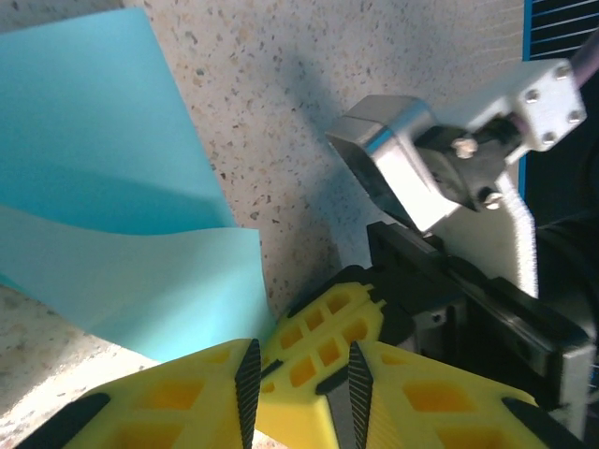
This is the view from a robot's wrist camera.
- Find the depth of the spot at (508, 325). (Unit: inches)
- Roughly 4.4 inches from the viewpoint.
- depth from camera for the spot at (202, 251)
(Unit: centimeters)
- Roughly 12.5 centimeters.
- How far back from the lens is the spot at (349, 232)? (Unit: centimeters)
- 19.6 centimeters, roughly.
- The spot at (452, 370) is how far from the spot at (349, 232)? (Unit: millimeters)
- 127 millimeters or so.
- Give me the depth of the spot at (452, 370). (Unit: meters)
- 0.071 meters or so.
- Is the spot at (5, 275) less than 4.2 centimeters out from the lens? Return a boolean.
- False
